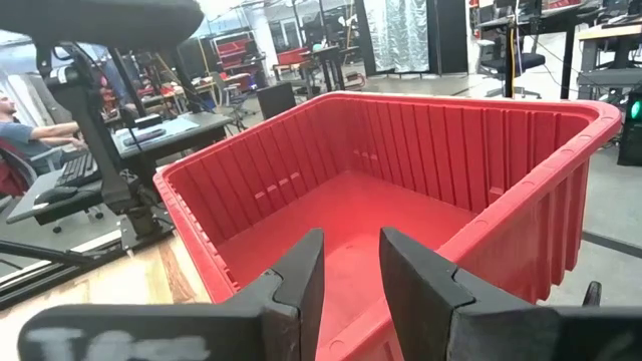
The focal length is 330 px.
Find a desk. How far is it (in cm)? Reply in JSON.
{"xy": [42, 193], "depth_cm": 106.5}
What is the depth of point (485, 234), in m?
0.237
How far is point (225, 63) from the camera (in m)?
5.227
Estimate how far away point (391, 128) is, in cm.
63.9
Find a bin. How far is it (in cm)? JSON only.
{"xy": [400, 191], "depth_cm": 68.7}
